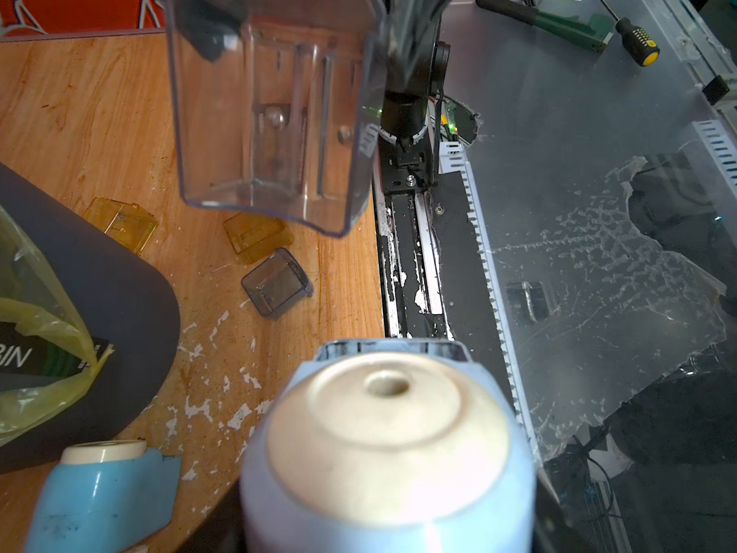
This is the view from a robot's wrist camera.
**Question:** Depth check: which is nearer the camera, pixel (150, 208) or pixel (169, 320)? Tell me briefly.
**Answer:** For pixel (150, 208) versus pixel (169, 320), closer to the camera is pixel (169, 320).

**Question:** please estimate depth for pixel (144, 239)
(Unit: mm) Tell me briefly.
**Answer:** The z-distance from the camera to pixel (144, 239) is 378 millimetres.

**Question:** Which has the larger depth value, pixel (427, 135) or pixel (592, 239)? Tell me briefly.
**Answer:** Between pixel (427, 135) and pixel (592, 239), the greater distance from the camera belongs to pixel (427, 135).

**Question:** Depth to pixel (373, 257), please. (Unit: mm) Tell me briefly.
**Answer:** In this image, the depth of pixel (373, 257) is roughly 357 millimetres.

